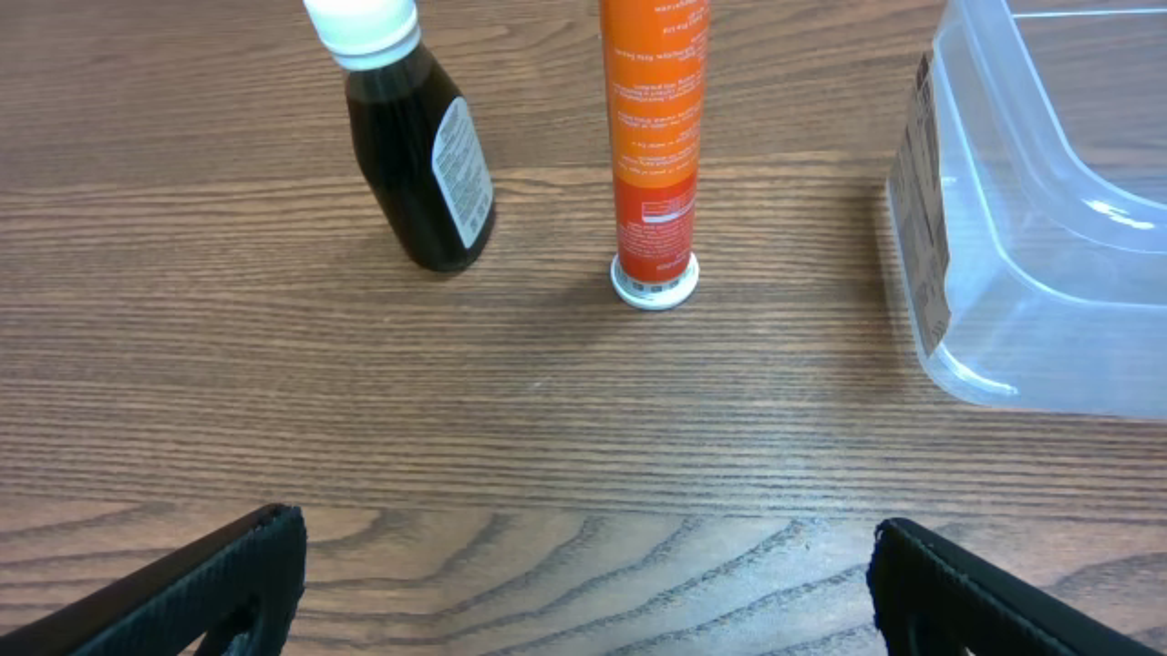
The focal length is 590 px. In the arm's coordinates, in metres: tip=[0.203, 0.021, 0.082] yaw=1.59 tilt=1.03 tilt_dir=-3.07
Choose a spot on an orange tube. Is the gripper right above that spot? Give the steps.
Orange tube: pixel (653, 28)
Spot straight below the gripper: (610, 617)
Gap right in the image ≈ 0.018 m
Gap up in the image ≈ 0.111 m
Image right, in the arm's axes = (cos(yaw), sin(yaw)) = (cos(1.59), sin(1.59)) = (-0.019, 1.000)
Image up, in the arm's axes = (-sin(yaw), cos(yaw)) = (-1.000, -0.019)
Move = gap right × image right + gap up × image up = 0.018 × (-0.019, 1.000) + 0.111 × (-1.000, -0.019) = (-0.111, 0.016) m
Goal = tip + move = (0.203, 0.021) + (-0.111, 0.016) = (0.092, 0.037) m
Distance to move = √((-0.111)² + 0.016²) = 0.112 m
Lined up (within 0.02 m)? 0.112 ≥ 0.02, so no
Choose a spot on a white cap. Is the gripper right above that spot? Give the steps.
White cap: pixel (367, 28)
Spot straight below the gripper: (610, 617)
Gap right in the image ≈ -0.061 m
Gap up in the image ≈ 0.140 m
Image right, in the arm's axes = (cos(yaw), sin(yaw)) = (cos(1.59), sin(1.59)) = (-0.019, 1.000)
Image up, in the arm's axes = (-sin(yaw), cos(yaw)) = (-1.000, -0.019)
Move = gap right × image right + gap up × image up = -0.061 × (-0.019, 1.000) + 0.140 × (-1.000, -0.019) = (-0.139, -0.064) m
Goal = tip + move = (0.203, 0.021) + (-0.139, -0.064) = (0.064, -0.043) m
Distance to move = √((-0.139)² + (-0.064)²) = 0.153 m
Lined up (within 0.02 m)? 0.153 ≥ 0.02, so no
